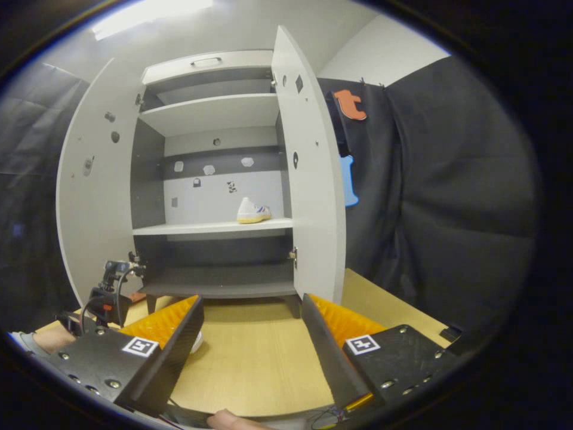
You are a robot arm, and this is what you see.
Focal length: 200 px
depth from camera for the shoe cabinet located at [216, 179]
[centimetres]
72.8 centimeters

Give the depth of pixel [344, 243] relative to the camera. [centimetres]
25.4 centimeters

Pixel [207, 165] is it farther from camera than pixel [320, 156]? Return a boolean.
true

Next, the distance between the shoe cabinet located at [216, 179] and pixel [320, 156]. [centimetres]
56.9 centimeters

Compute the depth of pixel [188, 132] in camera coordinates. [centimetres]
67.5 centimeters

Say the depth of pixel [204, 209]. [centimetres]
72.7 centimeters

